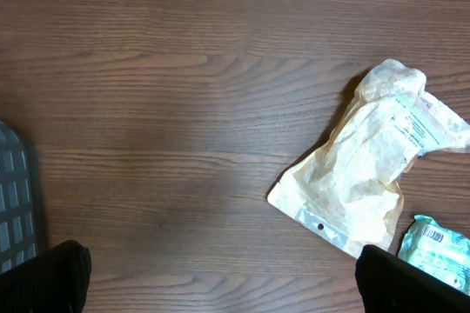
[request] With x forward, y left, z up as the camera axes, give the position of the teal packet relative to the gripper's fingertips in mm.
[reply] (252, -270, -83)
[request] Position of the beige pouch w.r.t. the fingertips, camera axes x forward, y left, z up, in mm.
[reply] (235, -137, -8)
